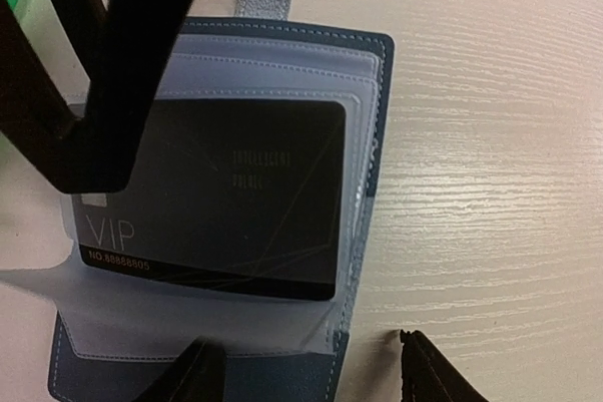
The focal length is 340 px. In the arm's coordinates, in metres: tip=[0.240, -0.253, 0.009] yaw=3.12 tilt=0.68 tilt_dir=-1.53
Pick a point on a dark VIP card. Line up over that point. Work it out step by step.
Dark VIP card: pixel (227, 206)
Going straight down, the gripper lands at: (310, 348)
Offset right in the picture ≈ -0.022 m
Offset up in the picture ≈ 0.044 m
Picture right, in the arm's axes = (cos(yaw), sin(yaw)) = (cos(3.12), sin(3.12)) = (-1.000, 0.022)
Picture up, in the arm's axes = (-sin(yaw), cos(yaw)) = (-0.022, -1.000)
Move = offset right * picture right + offset up * picture up = -0.022 * (-1.000, 0.022) + 0.044 * (-0.022, -1.000) = (0.021, -0.044) m
New position = tip + move = (0.240, -0.253) + (0.021, -0.044) = (0.261, -0.297) m
Distance to move = sqrt(0.021^2 + (-0.044)^2) = 0.049 m
Lined up already (within 0.02 m)? 0.049 >= 0.02, so no
